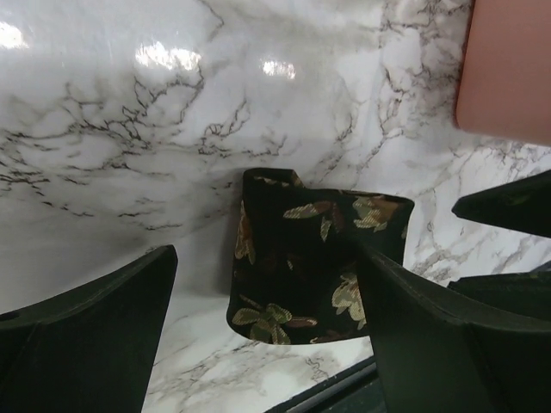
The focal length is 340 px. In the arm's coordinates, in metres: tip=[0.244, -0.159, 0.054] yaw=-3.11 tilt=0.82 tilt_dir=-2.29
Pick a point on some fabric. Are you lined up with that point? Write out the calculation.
Fabric: pixel (295, 292)
Spot straight below the gripper: (262, 252)
Error right in the picture ≈ 0.009 m
Error up in the picture ≈ -0.017 m
Picture right, in the arm's axes = (cos(yaw), sin(yaw)) = (cos(-3.11), sin(-3.11)) = (-1.000, -0.032)
Picture up, in the arm's axes = (-sin(yaw), cos(yaw)) = (0.032, -1.000)
Move = error right * picture right + error up * picture up = 0.009 * (-1.000, -0.032) + (-0.017) * (0.032, -1.000) = (-0.010, 0.017) m
Goal = tip + move = (0.244, -0.159) + (-0.010, 0.017) = (0.234, -0.142) m
Length of the move = sqrt((-0.010)^2 + 0.017^2) = 0.01972 m
Lined up (within 0.02 m)? 0.01972 < 0.02, so yes
